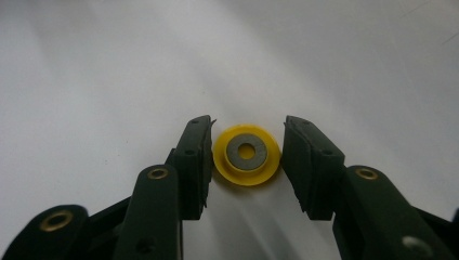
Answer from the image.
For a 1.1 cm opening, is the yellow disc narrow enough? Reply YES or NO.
NO.
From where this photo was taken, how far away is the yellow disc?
Maybe 9.7 cm.
